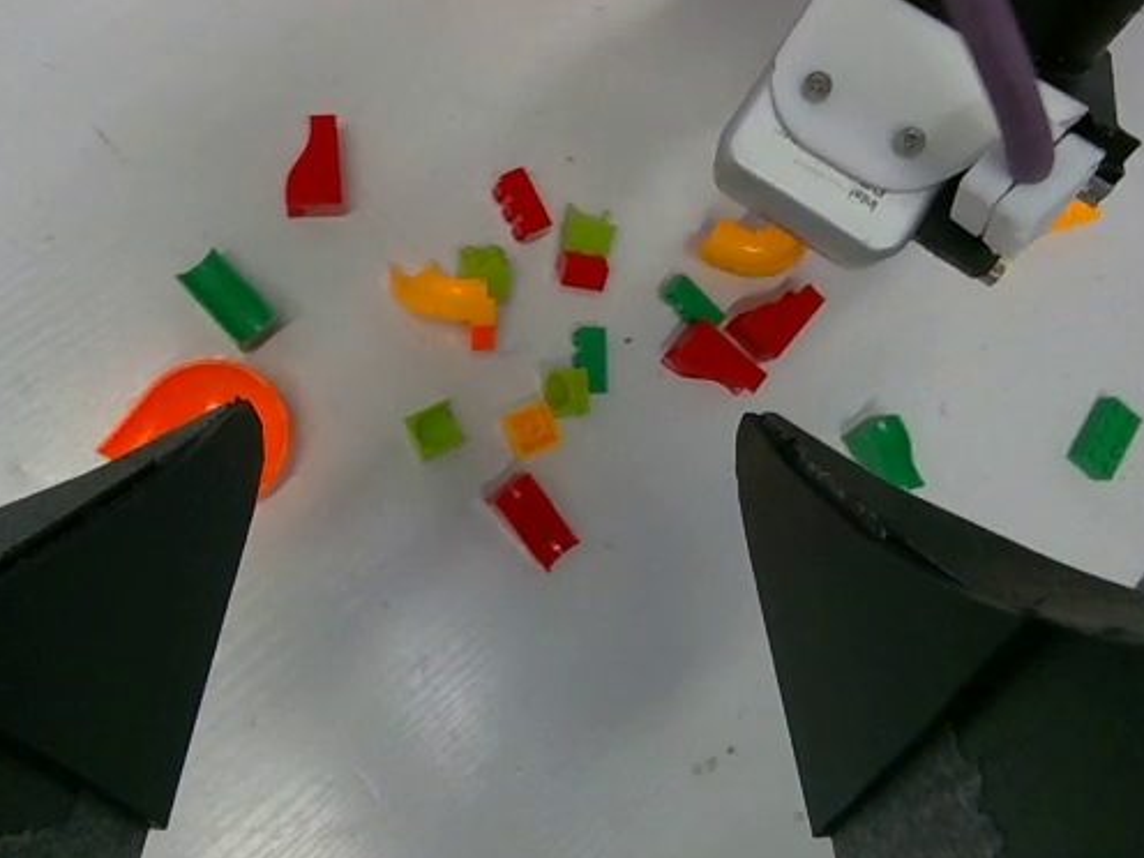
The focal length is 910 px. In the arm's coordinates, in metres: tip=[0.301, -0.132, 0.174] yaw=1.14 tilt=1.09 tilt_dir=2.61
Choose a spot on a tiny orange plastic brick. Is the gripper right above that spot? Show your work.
Tiny orange plastic brick: at (531, 430)
Spot straight below the gripper: (422, 465)
Gap right in the image ≈ 0.037 m
Gap up in the image ≈ 0.013 m
Image right, in the arm's axes = (cos(yaw), sin(yaw)) = (cos(1.14), sin(1.14)) = (0.418, 0.909)
Image up, in the arm's axes = (-sin(yaw), cos(yaw)) = (-0.909, 0.418)
Move = gap right · image right + gap up · image up = 0.037 · (0.418, 0.909) + 0.013 · (-0.909, 0.418) = (0.004, 0.039) m
Goal = tip + move = (0.301, -0.132) + (0.004, 0.039) = (0.305, -0.093) m
Distance to move = √(0.004² + 0.039²) = 0.039 m
Lined up (within 0.02 m)? 0.039 ≥ 0.02, so no
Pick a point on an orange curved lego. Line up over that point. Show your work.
Orange curved lego: at (757, 254)
Spot straight below the gripper: (422, 465)
Gap right in the image ≈ 0.119 m
Gap up in the image ≈ 0.078 m
Image right, in the arm's axes = (cos(yaw), sin(yaw)) = (cos(1.14), sin(1.14)) = (0.418, 0.909)
Image up, in the arm's axes = (-sin(yaw), cos(yaw)) = (-0.909, 0.418)
Move = gap right · image right + gap up · image up = 0.119 · (0.418, 0.909) + 0.078 · (-0.909, 0.418) = (-0.021, 0.141) m
Goal = tip + move = (0.301, -0.132) + (-0.021, 0.141) = (0.280, 0.009) m
Distance to move = √((-0.021)² + 0.141²) = 0.143 m
Lined up before the move (within 0.02 m)? 0.143 ≥ 0.02, so no
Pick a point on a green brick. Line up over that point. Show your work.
Green brick: at (1105, 434)
Spot straight below the gripper: (422, 465)
Gap right in the image ≈ 0.276 m
Gap up in the image ≈ 0.018 m
Image right, in the arm's axes = (cos(yaw), sin(yaw)) = (cos(1.14), sin(1.14)) = (0.418, 0.909)
Image up, in the arm's axes = (-sin(yaw), cos(yaw)) = (-0.909, 0.418)
Move = gap right · image right + gap up · image up = 0.276 · (0.418, 0.909) + 0.018 · (-0.909, 0.418) = (0.099, 0.258) m
Goal = tip + move = (0.301, -0.132) + (0.099, 0.258) = (0.400, 0.126) m
Distance to move = √(0.099² + 0.258²) = 0.276 m
Lined up before the move (within 0.02 m)? 0.276 ≥ 0.02, so no
